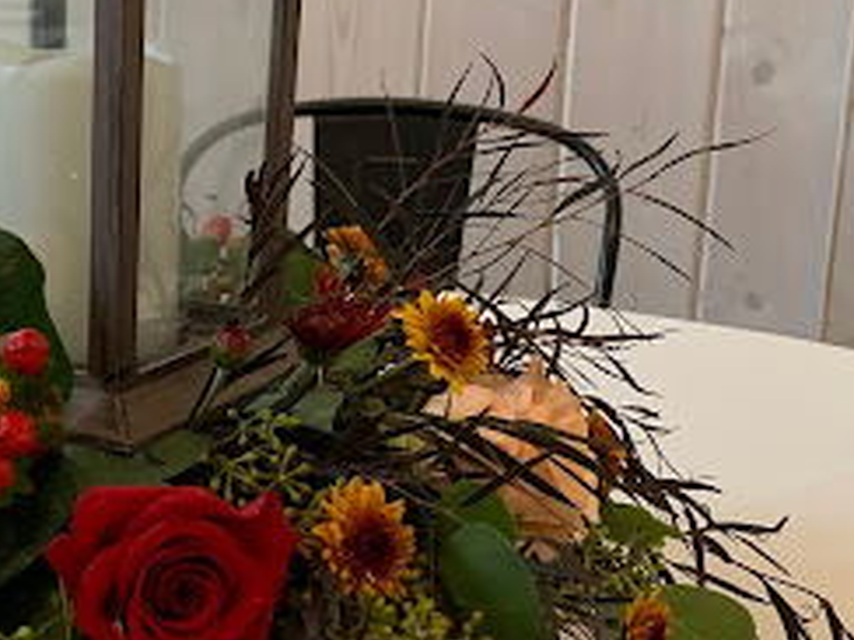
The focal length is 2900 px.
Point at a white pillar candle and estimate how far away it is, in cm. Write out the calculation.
Location: (61, 180)
Opposite edges: (5, 40), (159, 354)
Size in pixels = √((159 − 5)² + (354 − 40)²) = 350 px
Physical size ≈ 11.1 cm
Distance from the camera = focal length × physical size / size in pixels = 2900 × 11.1 / 350 = 92.0 cm
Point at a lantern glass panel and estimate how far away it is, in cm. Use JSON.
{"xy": [208, 61], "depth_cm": 93.1}
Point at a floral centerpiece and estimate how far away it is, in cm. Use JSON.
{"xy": [89, 589], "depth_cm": 82.0}
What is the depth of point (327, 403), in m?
0.900
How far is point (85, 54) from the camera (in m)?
0.901
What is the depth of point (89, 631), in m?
0.824
